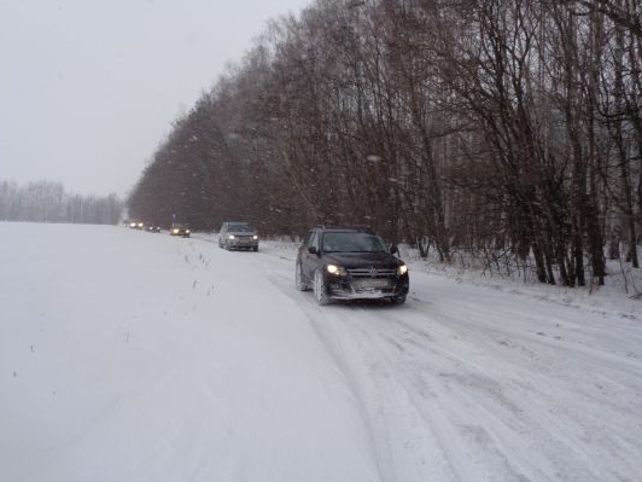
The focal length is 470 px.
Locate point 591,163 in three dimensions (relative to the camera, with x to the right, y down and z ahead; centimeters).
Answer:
(757, -216, 1286)

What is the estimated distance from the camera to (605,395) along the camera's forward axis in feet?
16.0

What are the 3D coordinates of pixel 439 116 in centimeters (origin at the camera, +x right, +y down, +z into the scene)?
(490, -513, 1912)

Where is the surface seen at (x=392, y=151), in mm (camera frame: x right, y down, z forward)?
(3597, -4480, 23345)

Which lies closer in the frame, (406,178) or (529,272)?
(529,272)

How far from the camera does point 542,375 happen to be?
218 inches

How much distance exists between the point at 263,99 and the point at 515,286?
20.8m

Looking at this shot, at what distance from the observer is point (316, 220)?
30166mm

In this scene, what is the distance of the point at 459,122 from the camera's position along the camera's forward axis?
16210 millimetres

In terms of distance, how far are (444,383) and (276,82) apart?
26.7 metres

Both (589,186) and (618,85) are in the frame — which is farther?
(589,186)

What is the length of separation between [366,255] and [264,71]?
95.1 feet

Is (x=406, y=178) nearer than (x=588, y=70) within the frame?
No

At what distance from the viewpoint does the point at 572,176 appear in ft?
42.9

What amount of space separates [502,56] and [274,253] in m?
18.6

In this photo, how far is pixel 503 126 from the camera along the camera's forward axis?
45.9 ft

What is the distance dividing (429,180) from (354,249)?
36.4ft

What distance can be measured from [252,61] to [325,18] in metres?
18.1

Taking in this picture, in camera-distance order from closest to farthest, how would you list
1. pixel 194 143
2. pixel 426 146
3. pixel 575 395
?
pixel 575 395, pixel 426 146, pixel 194 143

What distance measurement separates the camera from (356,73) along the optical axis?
24.3 metres

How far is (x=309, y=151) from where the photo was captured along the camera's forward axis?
30.6 m

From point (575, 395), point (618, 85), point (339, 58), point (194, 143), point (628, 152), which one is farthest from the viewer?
point (194, 143)

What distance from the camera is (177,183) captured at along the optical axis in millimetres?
65464
